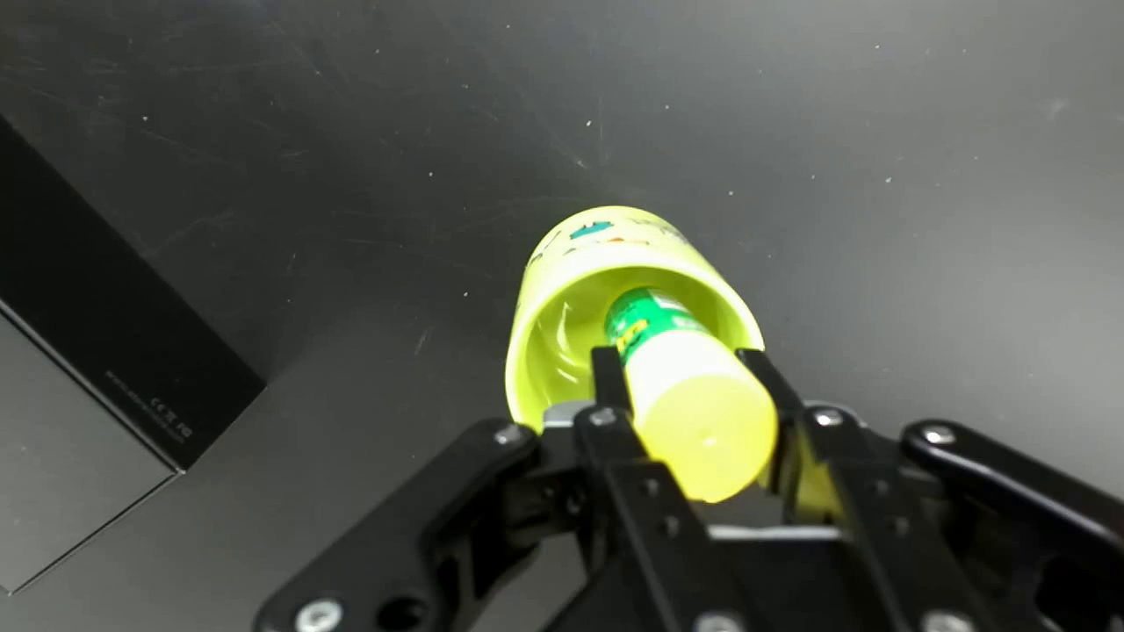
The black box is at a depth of 244 mm.
